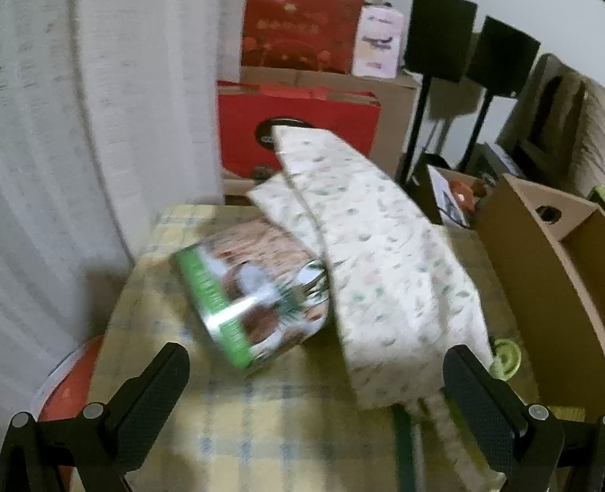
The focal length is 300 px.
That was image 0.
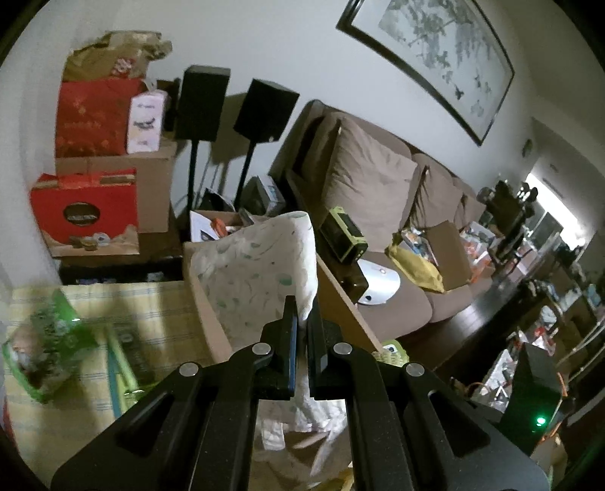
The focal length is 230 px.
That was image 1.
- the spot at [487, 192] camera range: 201.6 centimeters
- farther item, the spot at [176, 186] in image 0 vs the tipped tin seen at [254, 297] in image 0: the spot at [176, 186] in image 0
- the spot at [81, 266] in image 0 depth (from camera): 30.5 centimeters
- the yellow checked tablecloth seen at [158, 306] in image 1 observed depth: 32.5 centimeters
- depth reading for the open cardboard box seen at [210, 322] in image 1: 25.7 centimeters
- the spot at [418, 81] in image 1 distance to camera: 96.9 centimeters
